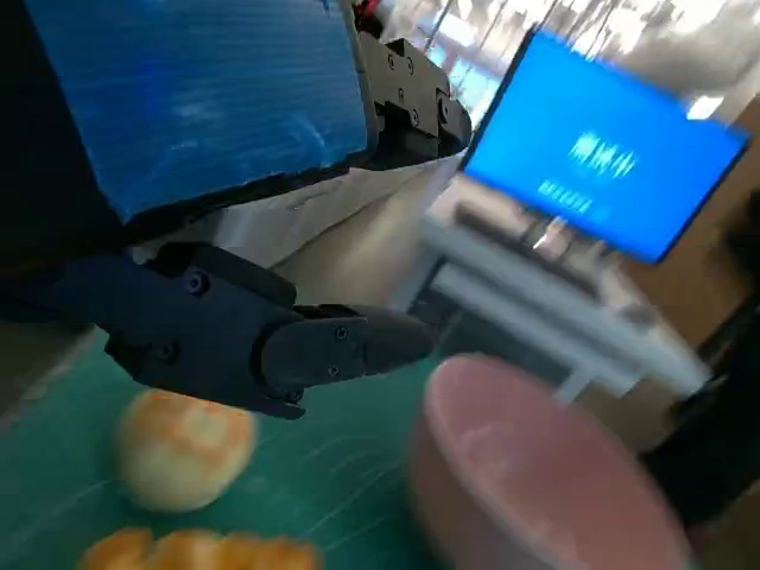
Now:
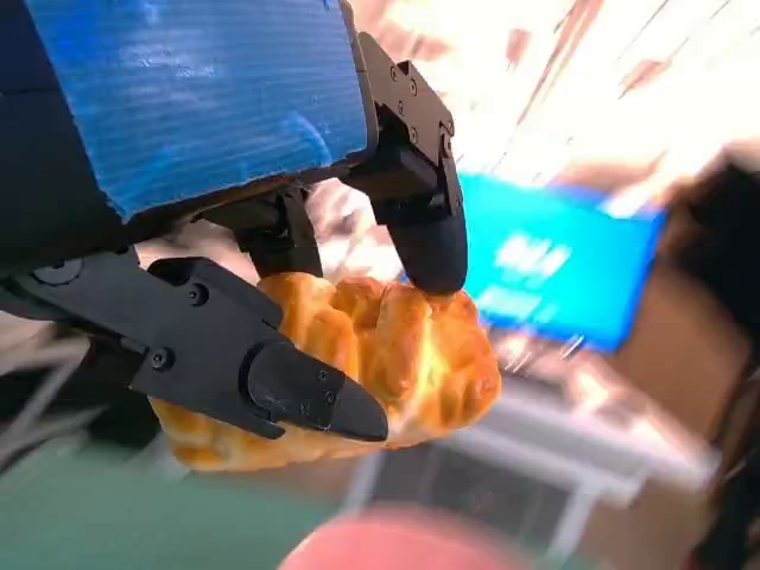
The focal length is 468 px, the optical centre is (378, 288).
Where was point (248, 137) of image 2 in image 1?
on the gripper
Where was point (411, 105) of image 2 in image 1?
on the gripper
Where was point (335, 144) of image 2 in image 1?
on the gripper
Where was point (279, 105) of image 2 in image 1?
on the gripper
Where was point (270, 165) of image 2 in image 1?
on the gripper
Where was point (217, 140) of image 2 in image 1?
on the gripper
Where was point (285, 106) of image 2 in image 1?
on the gripper
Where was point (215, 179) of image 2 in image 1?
on the gripper
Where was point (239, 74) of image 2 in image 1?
on the gripper
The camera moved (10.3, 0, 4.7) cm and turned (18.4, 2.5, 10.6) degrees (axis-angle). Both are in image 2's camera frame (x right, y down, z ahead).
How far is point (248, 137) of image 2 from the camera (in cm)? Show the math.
Same point in image 1: it moves with the camera, so can't triangulate
Depth ≈ 6.1 cm
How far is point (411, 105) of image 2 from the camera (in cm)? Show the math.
Same point in image 1: it moves with the camera, so can't triangulate
Depth ≈ 10.8 cm
